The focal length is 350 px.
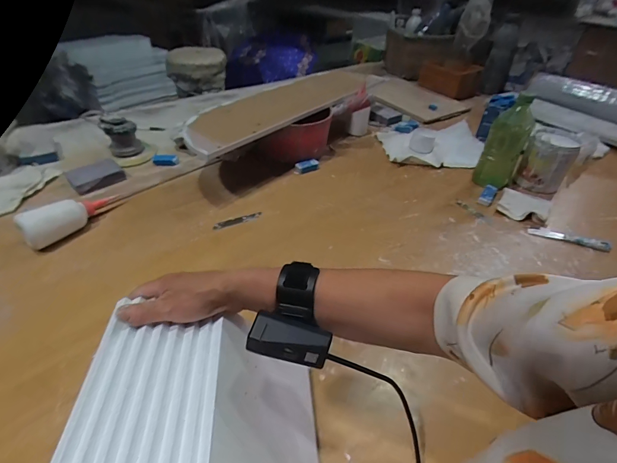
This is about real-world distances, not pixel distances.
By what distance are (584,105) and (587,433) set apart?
4.332 feet

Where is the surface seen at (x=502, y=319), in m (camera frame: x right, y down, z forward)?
(0.131, 0.060, 0.234)

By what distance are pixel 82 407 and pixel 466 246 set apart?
0.624 metres

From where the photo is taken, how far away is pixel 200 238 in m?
0.641

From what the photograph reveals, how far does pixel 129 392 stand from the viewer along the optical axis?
297 mm

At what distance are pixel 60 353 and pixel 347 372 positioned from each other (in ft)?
1.267

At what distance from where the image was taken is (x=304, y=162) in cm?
83.1

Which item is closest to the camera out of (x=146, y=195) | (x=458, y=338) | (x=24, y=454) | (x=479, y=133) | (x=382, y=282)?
(x=458, y=338)

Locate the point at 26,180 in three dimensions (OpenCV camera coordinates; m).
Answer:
(-0.597, -0.107, 0.732)

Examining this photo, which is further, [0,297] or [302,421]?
[0,297]

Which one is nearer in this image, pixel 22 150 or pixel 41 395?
pixel 41 395

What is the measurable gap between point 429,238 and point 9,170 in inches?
35.98

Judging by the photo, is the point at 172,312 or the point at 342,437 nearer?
the point at 172,312

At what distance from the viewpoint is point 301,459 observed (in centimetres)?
34.8

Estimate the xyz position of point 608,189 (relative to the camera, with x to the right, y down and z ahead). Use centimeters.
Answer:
(71.7, -10.0, 82.7)

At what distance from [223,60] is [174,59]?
0.265 m

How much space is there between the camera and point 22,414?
405 millimetres

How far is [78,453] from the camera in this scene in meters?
0.261

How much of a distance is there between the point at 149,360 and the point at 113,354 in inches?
1.38

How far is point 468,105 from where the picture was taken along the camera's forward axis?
47.70 inches

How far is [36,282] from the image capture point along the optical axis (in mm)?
542

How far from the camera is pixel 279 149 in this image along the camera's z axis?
2.754ft

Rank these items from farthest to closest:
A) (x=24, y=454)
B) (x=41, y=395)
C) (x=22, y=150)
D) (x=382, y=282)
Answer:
(x=22, y=150), (x=41, y=395), (x=24, y=454), (x=382, y=282)
